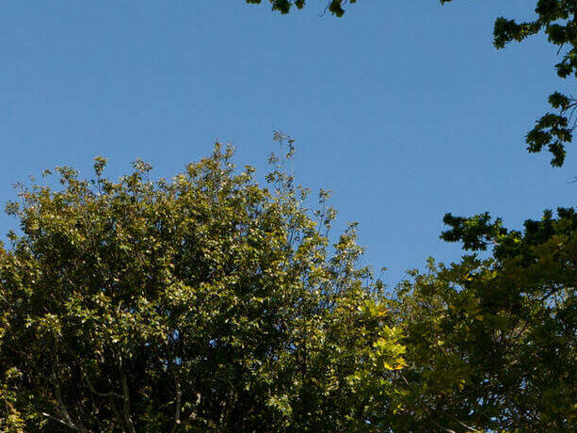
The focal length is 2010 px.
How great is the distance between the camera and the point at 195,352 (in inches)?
887

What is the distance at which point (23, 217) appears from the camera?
23.0 metres

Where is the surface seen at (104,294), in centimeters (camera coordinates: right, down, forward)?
(-204, 86, 2236)

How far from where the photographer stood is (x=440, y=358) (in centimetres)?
1966

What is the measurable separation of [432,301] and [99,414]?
506cm

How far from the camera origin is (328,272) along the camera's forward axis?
23226 mm

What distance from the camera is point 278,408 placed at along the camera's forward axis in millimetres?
21857

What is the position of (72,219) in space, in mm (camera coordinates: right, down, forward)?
(-2427, 37, 22553)

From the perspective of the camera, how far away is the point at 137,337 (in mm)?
22049

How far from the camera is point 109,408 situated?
74.9ft

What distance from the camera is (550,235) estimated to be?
19.0 metres

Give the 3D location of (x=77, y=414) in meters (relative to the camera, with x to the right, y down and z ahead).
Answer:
(-2.39, 2.25, 22.85)

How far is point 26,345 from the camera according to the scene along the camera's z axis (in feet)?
74.6
